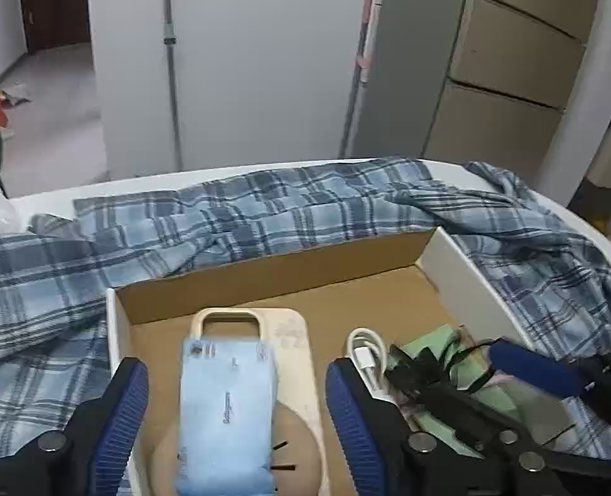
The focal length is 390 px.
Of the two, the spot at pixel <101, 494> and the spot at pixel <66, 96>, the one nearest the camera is the spot at pixel <101, 494>.
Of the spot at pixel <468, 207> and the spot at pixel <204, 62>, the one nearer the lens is the spot at pixel <468, 207>.
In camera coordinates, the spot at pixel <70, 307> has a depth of 212 millimetres.
